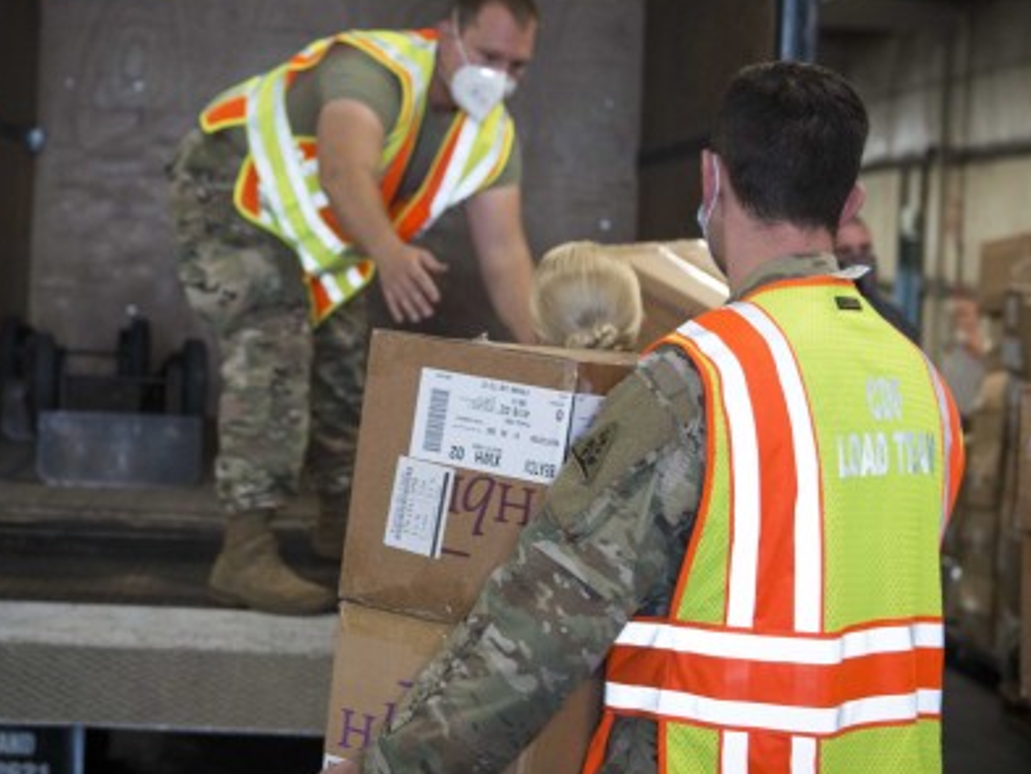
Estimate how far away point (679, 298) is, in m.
2.85
